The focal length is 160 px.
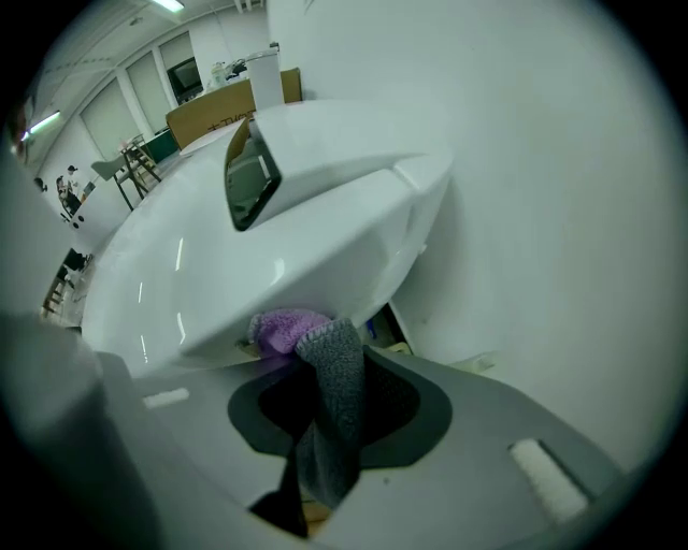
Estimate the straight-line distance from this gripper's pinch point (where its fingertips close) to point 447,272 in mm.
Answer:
198

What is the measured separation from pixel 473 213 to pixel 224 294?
23.8 cm

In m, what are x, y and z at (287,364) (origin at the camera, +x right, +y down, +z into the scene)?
(-0.029, 0.049, 0.075)

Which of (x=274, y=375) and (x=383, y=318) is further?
(x=383, y=318)

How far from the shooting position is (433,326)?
28.2 centimetres

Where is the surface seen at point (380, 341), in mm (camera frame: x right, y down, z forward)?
(121, 237, 510)

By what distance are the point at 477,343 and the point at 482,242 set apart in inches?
5.89

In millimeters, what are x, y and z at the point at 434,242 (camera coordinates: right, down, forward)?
(136, -42, 222)

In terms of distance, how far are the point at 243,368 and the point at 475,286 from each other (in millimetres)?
245

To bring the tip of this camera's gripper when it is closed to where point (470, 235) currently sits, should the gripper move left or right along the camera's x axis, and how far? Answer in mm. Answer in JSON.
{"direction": "right", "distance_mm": 156}

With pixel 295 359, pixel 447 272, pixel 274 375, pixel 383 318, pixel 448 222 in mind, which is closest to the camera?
pixel 274 375

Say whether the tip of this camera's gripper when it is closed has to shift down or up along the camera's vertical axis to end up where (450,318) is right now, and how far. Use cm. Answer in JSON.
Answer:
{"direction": "down", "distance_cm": 2.7}

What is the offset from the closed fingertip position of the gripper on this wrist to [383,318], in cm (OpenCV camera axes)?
(14.4, 11.4, 43.4)

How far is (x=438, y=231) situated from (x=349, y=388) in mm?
221

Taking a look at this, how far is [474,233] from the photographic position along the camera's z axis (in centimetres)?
15.4

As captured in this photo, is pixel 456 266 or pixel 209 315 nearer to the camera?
pixel 209 315

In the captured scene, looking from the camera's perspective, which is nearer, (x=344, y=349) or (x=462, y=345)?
(x=344, y=349)

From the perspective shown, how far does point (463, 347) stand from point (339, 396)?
25.0 cm

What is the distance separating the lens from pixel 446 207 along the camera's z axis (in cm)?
17.9

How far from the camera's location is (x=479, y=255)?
15.6 centimetres

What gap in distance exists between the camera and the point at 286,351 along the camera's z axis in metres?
0.088

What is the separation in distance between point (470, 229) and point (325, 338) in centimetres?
19.3

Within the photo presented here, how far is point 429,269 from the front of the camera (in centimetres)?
25.1

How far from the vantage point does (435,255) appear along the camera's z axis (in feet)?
0.749

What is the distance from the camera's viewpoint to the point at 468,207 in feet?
0.489

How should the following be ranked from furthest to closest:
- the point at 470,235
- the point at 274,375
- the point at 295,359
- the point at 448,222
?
the point at 448,222, the point at 470,235, the point at 295,359, the point at 274,375

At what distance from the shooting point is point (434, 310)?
26.7 cm
